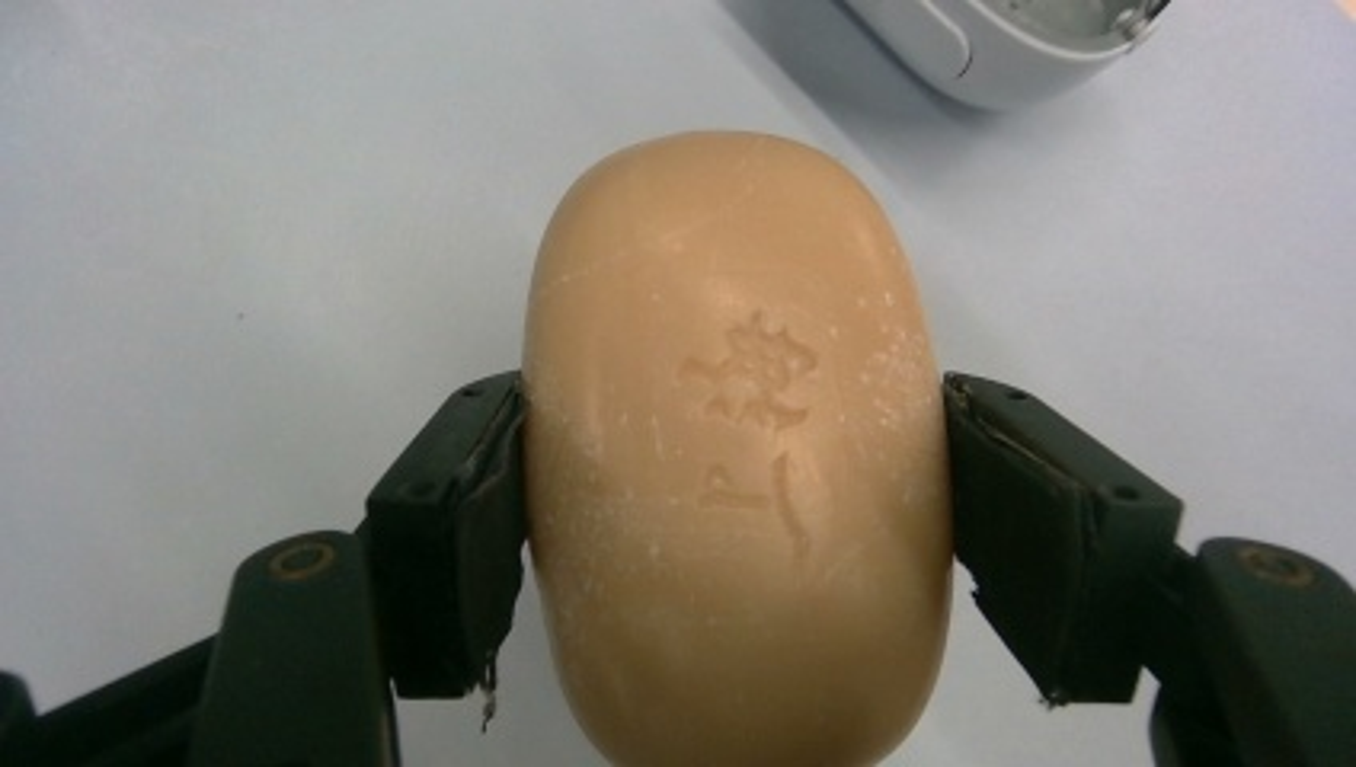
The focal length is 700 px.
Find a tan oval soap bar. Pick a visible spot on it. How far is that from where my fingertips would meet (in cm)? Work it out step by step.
Where the fingertips would meet: at (731, 423), depth ~ 11.2 cm
Tan oval soap bar: at (737, 449), depth ~ 7.7 cm
Forward = object depth - fingertip depth = 7.7 - 11.2 = -3.5 cm
Right of the fingertips ~ -0.2 cm
Down from the fingertips ~ 0.1 cm
Distance = sqrt(forward**2 + right**2 + down**2) = sqrt((-3.5)**2 + (-0.2)**2 + 0.1**2) = 3.5 cm
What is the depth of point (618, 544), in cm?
7.7
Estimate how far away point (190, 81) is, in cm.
20.6
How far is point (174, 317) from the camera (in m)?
0.191
